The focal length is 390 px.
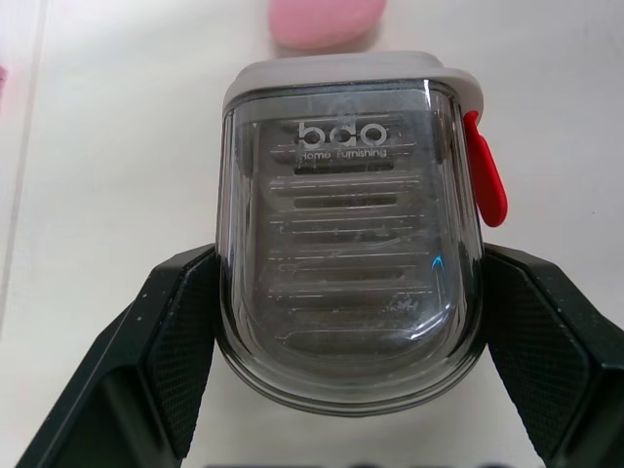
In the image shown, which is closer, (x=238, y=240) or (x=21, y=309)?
(x=238, y=240)

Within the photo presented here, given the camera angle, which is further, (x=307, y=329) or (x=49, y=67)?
(x=49, y=67)

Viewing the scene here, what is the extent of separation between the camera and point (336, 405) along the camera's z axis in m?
0.083

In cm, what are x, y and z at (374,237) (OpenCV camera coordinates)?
(1.4, 0.1, 8.9)

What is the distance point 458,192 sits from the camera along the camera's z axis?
0.300 feet

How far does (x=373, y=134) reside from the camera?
95mm

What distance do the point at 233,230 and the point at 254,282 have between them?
0.046ft

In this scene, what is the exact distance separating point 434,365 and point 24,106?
0.243 m

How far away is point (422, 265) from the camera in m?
0.086

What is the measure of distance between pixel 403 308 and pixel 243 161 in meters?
0.052

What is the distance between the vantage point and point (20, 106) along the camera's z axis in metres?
0.208

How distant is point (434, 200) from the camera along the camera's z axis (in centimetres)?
9.0

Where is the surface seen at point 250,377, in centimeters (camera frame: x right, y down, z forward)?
(-1.4, 3.3, 8.6)

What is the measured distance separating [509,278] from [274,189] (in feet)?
0.183

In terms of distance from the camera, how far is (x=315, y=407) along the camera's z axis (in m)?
0.084

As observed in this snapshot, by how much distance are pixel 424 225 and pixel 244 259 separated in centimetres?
4.3

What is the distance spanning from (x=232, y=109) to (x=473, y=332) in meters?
0.081

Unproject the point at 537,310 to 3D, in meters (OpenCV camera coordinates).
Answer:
(0.040, 0.014, 0.067)

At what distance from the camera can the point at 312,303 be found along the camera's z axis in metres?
0.086

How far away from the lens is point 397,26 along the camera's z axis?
0.165 m

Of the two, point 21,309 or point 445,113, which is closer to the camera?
point 445,113
